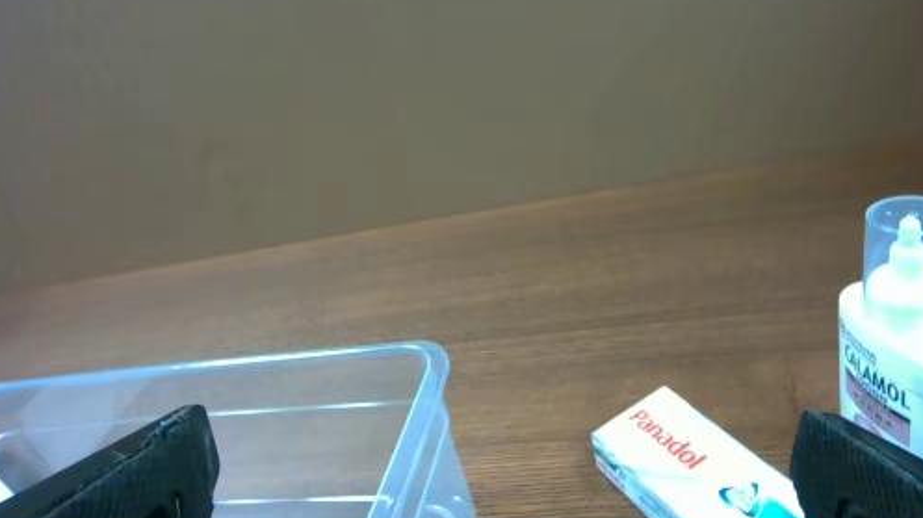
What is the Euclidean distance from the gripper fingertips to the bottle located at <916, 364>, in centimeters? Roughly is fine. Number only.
18
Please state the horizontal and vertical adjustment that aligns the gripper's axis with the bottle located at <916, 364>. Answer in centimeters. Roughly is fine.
14 to the right, then 6 down
